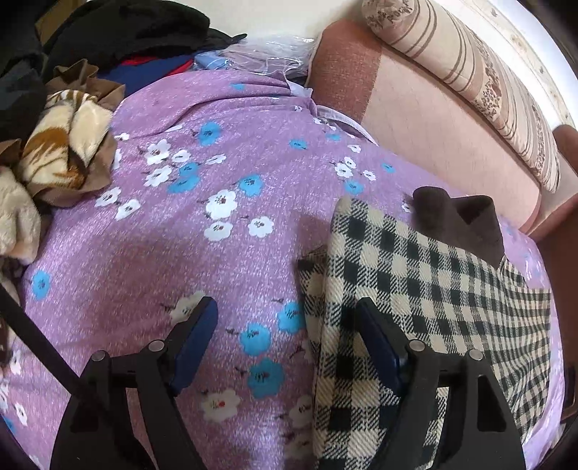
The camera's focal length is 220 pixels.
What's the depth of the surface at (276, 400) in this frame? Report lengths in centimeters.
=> 10.0
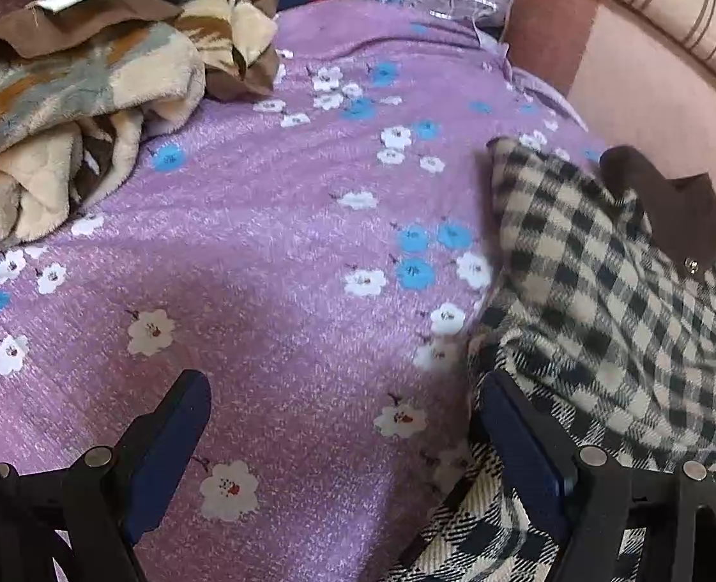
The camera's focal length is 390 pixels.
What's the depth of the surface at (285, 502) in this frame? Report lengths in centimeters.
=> 14.2
